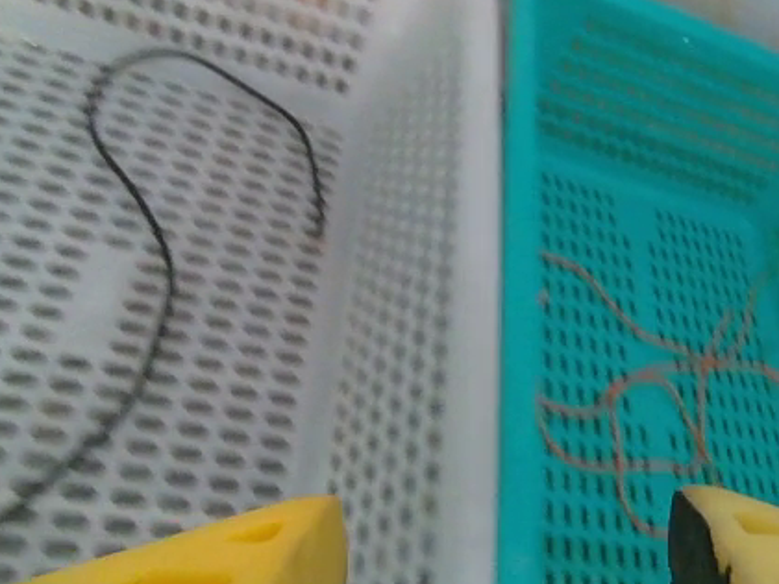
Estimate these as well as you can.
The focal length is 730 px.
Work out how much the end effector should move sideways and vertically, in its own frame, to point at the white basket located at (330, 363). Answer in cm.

Move 7.6 cm to the left and 10.5 cm down.

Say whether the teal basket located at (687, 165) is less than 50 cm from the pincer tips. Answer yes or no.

Yes

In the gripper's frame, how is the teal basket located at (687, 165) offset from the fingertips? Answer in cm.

Using the gripper's own axes, the move from the fingertips to the teal basket located at (687, 165) is 11.4 cm to the right, 7.6 cm down and 37.4 cm forward.

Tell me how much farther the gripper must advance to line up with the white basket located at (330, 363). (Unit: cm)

I'd say 19.2 cm.

